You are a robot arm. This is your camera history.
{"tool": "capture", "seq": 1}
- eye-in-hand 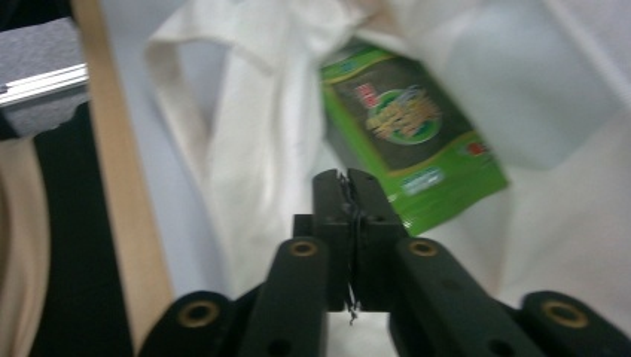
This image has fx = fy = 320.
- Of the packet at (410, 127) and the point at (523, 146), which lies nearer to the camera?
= point at (523, 146)
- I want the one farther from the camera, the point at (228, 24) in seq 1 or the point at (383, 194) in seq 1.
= point at (228, 24) in seq 1
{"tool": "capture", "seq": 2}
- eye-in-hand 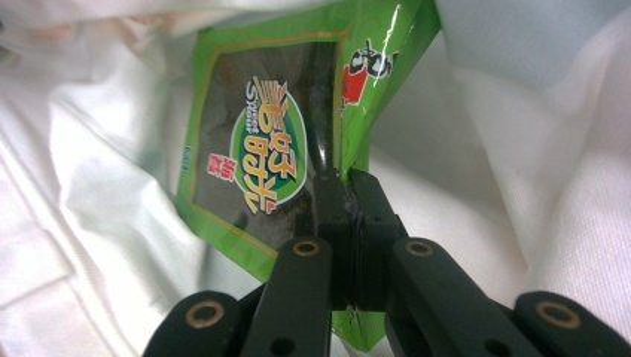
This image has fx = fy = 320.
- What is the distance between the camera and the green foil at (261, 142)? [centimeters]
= 13.7
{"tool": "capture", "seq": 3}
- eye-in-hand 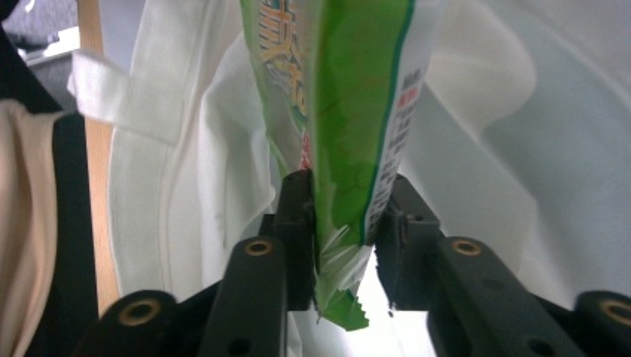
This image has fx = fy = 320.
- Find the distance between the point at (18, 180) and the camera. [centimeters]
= 31.0
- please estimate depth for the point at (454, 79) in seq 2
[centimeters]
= 17.0
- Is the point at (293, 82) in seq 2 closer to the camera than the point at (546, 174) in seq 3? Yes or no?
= yes
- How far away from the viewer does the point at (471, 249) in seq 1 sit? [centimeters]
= 21.4
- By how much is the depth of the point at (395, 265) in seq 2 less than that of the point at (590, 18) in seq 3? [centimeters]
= 3.0
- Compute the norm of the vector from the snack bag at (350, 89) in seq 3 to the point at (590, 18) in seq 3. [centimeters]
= 9.4
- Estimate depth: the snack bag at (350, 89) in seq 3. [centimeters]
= 5.4
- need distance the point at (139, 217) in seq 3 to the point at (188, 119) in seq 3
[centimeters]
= 5.4
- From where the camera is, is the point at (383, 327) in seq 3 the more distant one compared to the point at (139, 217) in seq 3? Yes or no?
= yes
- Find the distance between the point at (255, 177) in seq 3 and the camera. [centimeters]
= 18.6
